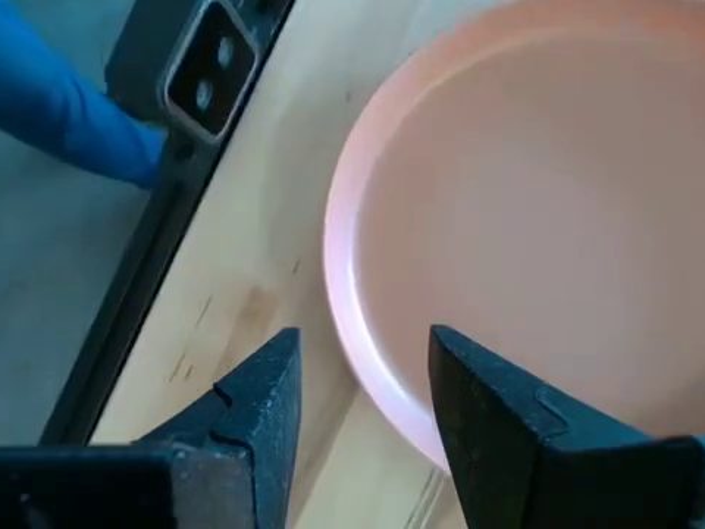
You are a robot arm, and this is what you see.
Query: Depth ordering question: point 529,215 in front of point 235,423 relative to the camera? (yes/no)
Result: No.
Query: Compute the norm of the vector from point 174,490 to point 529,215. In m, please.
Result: 0.178
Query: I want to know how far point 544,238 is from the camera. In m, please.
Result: 0.188
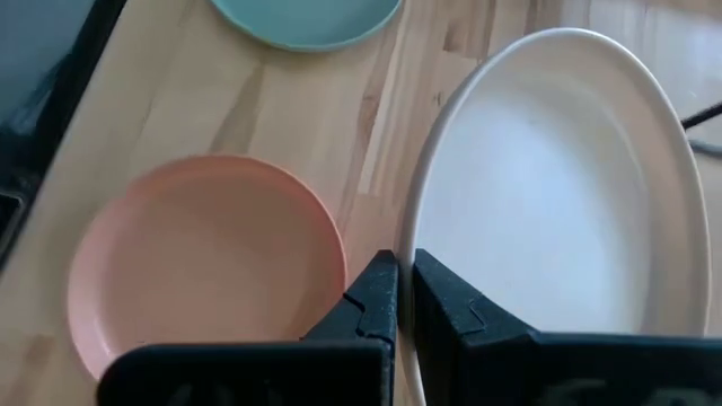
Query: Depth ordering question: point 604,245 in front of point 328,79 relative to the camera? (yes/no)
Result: Yes.
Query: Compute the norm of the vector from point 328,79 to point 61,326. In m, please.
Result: 0.273
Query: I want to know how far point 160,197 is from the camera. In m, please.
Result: 0.278
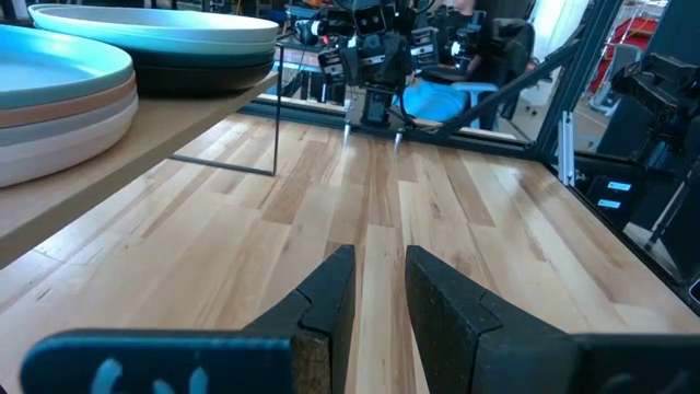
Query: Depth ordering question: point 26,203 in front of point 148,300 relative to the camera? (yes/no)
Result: Yes.
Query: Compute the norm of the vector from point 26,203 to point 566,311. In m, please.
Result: 0.419
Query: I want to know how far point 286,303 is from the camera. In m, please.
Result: 0.069
